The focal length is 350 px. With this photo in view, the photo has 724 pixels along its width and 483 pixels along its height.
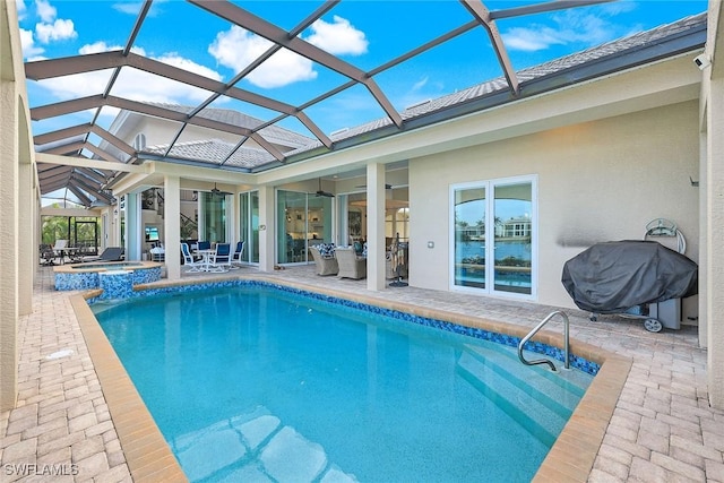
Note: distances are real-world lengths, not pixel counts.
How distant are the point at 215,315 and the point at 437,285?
4.89 metres

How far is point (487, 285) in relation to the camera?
7137mm

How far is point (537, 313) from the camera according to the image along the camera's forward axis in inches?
223

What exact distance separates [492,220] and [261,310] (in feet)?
17.2

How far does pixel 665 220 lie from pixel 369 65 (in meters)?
4.96

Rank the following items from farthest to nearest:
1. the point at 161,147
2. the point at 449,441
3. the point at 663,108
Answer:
the point at 161,147 → the point at 663,108 → the point at 449,441

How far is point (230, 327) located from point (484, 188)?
223 inches

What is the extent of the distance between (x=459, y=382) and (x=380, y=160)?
5.15 metres

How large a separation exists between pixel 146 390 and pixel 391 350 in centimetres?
309

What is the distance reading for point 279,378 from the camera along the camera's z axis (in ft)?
13.5

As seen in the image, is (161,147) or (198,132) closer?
(161,147)

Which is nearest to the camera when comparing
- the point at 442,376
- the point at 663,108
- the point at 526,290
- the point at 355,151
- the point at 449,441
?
the point at 449,441

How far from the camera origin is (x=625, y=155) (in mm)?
5445

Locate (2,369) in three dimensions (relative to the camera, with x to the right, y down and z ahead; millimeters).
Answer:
(-2754, 980, 2648)

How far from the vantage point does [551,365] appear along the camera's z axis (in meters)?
4.00

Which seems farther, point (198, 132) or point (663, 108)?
point (198, 132)

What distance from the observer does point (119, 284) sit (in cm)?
830

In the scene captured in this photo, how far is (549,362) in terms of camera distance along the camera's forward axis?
396 centimetres

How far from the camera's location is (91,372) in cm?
337

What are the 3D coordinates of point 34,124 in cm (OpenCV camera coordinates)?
(-695, -247, 732)

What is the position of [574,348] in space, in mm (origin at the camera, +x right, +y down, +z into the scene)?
(2567, 1301, 4180)

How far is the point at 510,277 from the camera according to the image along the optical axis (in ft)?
22.4

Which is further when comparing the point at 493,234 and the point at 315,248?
the point at 315,248
